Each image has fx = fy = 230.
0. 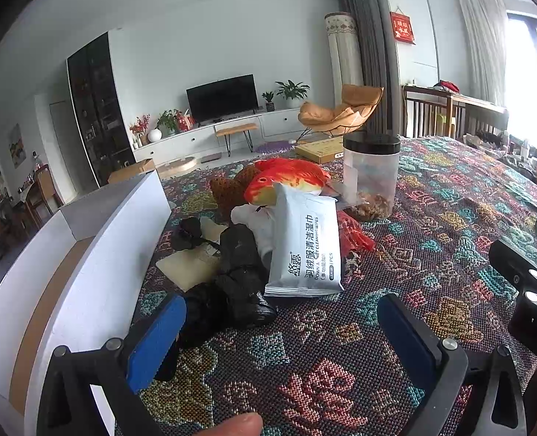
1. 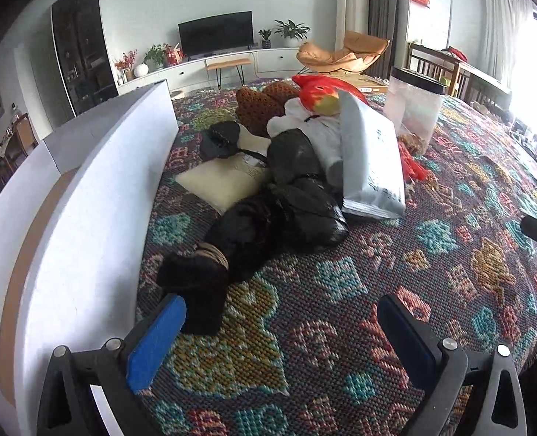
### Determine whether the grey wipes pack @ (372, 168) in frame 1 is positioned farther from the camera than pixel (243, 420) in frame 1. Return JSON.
{"estimate": true}

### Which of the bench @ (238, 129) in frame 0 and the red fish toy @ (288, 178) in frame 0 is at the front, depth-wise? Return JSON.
{"estimate": "red fish toy"}

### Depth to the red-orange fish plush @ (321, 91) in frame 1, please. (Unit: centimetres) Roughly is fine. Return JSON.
{"estimate_cm": 20}

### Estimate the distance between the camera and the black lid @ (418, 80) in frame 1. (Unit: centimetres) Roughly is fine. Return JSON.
{"estimate_cm": 20}

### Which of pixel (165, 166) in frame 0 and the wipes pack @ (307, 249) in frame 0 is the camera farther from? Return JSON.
{"estimate": "pixel (165, 166) in frame 0"}

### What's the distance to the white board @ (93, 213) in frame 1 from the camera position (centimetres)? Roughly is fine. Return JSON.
{"estimate_cm": 12}

